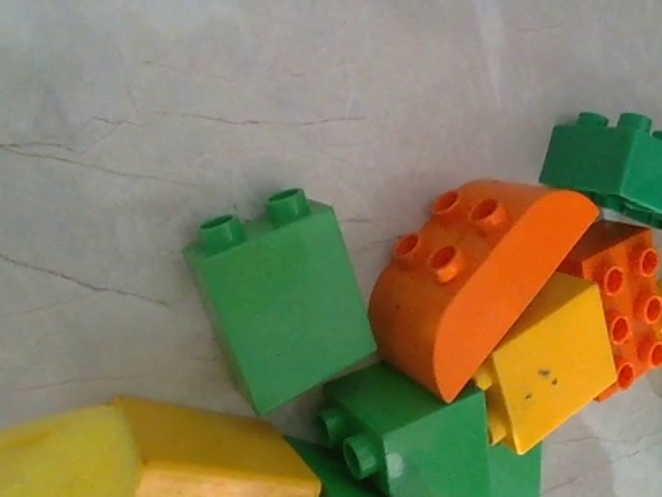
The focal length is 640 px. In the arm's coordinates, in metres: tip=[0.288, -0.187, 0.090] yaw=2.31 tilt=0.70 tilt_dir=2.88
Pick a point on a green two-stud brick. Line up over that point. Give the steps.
Green two-stud brick: pixel (277, 295)
Spot straight below the gripper: (280, 339)
Offset right in the picture ≈ 0.000 m
Offset up in the picture ≈ 0.010 m
Picture right, in the arm's axes = (cos(yaw), sin(yaw)) = (cos(2.31), sin(2.31)) = (-0.674, 0.739)
Picture up, in the arm's axes = (-sin(yaw), cos(yaw)) = (-0.739, -0.674)
Move = offset right × picture right + offset up × picture up = 0.000 × (-0.674, 0.739) + 0.010 × (-0.739, -0.674) = (-0.007, -0.007) m
Goal = tip + move = (0.288, -0.187) + (-0.007, -0.007) = (0.281, -0.194) m
Distance to move = √((-0.007)² + (-0.007)²) = 0.010 m
Lined up before the move (within 0.02 m)? 0.010 < 0.02, so yes
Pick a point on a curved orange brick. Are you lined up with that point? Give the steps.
Curved orange brick: pixel (476, 277)
Spot straight below the gripper: (280, 339)
Offset right in the picture ≈ 0.041 m
Offset up in the picture ≈ 0.012 m
Picture right, in the arm's axes = (cos(yaw), sin(yaw)) = (cos(2.31), sin(2.31)) = (-0.674, 0.739)
Picture up, in the arm's axes = (-sin(yaw), cos(yaw)) = (-0.739, -0.674)
Move = offset right × picture right + offset up × picture up = 0.041 × (-0.674, 0.739) + 0.012 × (-0.739, -0.674) = (-0.037, 0.022) m
Goal = tip + move = (0.288, -0.187) + (-0.037, 0.022) = (0.251, -0.165) m
Distance to move = √((-0.037)² + 0.022²) = 0.043 m
Lined up (within 0.02 m)? 0.043 ≥ 0.02, so no
